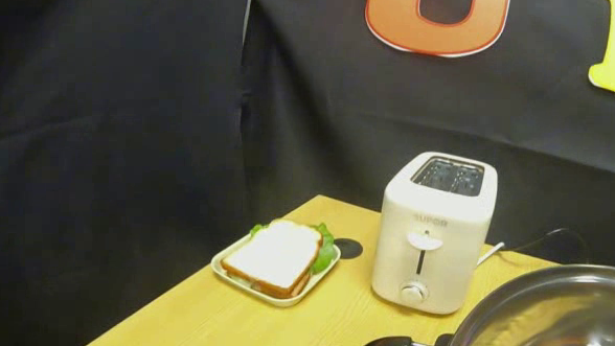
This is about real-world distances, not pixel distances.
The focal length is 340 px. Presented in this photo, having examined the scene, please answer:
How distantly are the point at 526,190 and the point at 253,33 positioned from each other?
2.271ft

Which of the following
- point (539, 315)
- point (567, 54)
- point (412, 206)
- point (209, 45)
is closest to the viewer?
point (539, 315)

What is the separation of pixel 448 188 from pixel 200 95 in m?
0.546

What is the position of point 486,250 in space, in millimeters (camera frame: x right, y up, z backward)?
(299, -147, -489)

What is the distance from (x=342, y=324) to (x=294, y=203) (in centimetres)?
47.4

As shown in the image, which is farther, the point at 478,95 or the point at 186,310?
the point at 478,95

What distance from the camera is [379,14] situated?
23.54 inches

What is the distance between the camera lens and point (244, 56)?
28.19 inches

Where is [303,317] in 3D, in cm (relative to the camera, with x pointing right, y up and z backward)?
(-1.2, -18.4, -35.1)

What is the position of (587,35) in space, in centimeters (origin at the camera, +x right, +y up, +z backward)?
(48.2, 32.9, -41.3)

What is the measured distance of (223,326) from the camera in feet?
1.084

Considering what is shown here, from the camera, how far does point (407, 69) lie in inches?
23.75

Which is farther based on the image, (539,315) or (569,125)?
(569,125)

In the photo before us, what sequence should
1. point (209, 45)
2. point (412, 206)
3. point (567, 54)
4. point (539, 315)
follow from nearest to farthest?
point (539, 315) < point (412, 206) < point (567, 54) < point (209, 45)

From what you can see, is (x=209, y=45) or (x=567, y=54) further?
(x=209, y=45)

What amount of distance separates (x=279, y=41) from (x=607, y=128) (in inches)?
27.39

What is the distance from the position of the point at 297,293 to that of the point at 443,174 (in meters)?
0.245

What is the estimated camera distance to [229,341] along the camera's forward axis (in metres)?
0.309

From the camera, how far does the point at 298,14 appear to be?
65.3 centimetres

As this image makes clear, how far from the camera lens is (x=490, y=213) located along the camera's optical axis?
0.982 feet

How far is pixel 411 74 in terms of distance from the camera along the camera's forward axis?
0.602m

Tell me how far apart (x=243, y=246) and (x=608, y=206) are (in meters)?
0.648

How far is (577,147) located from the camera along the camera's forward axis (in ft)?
1.528
